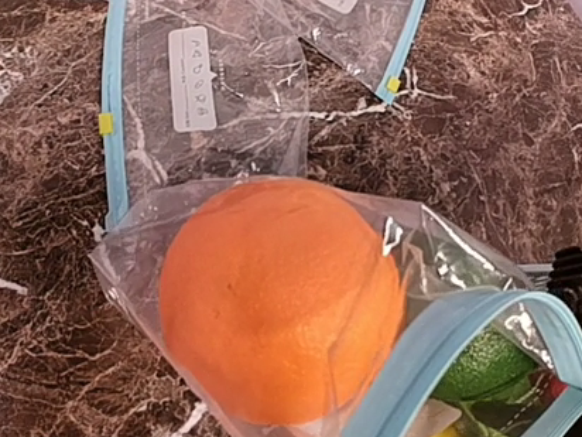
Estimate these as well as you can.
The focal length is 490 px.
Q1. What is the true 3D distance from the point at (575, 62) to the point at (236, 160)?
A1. 47.4 centimetres

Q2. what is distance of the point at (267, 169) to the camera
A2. 32.9 centimetres

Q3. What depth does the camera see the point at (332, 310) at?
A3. 11.1 centimetres

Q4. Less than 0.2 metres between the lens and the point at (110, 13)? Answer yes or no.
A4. no

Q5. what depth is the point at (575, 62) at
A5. 52.4 centimetres

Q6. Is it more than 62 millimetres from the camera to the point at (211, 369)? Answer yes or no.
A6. yes

